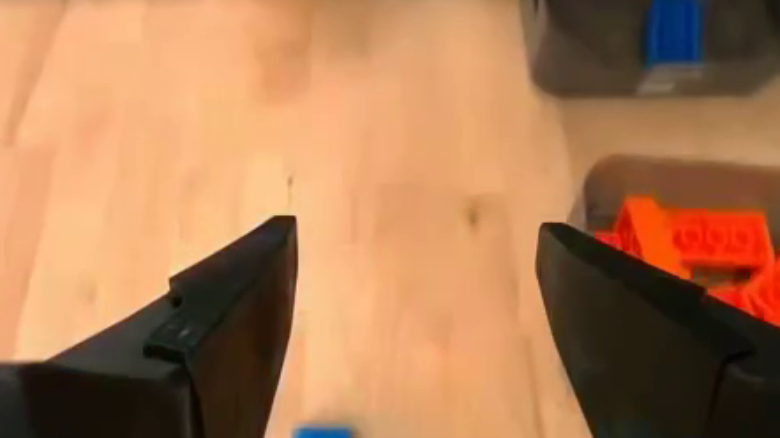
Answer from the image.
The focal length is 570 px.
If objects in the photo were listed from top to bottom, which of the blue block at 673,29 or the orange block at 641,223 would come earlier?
The blue block
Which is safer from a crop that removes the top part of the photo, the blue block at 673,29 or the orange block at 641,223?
The orange block
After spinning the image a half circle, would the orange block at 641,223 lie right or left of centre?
Left
